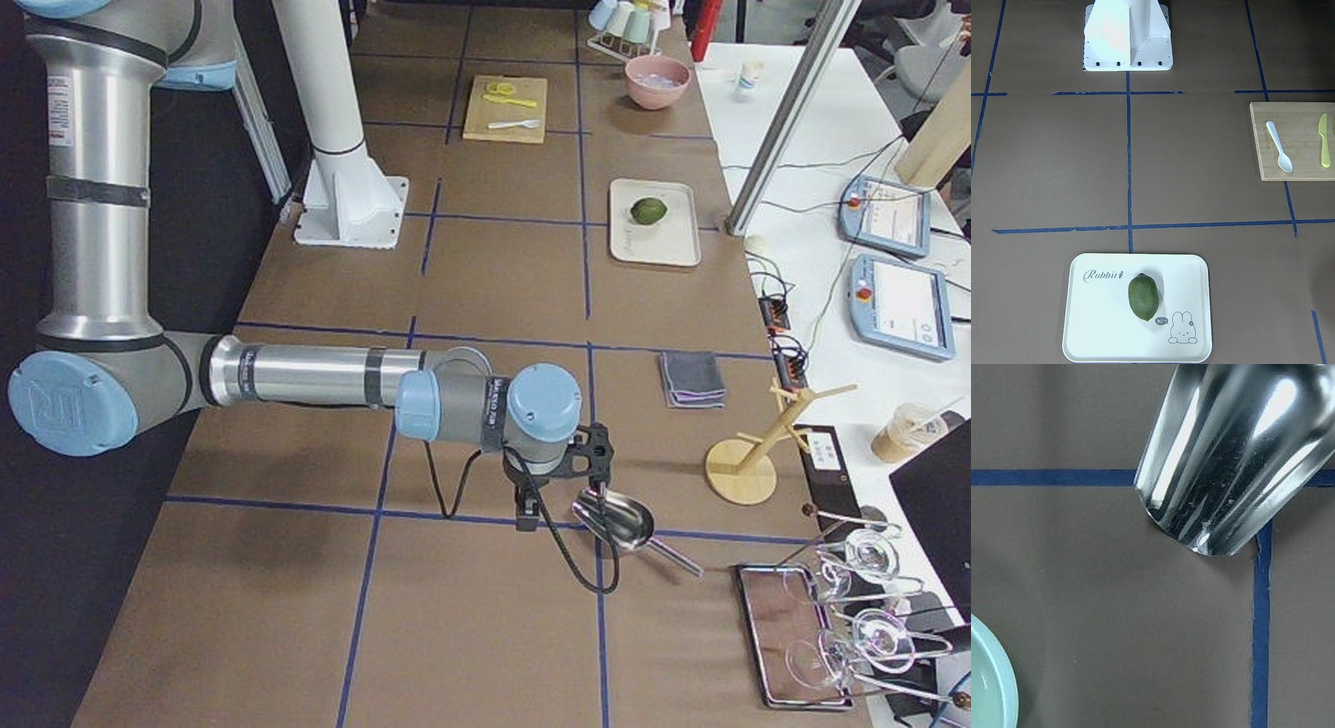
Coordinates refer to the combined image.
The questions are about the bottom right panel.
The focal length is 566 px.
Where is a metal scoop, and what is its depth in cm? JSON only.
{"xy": [1251, 424], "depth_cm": 30.9}
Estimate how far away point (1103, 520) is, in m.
0.342
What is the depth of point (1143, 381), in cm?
33.7
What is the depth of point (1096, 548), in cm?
34.3
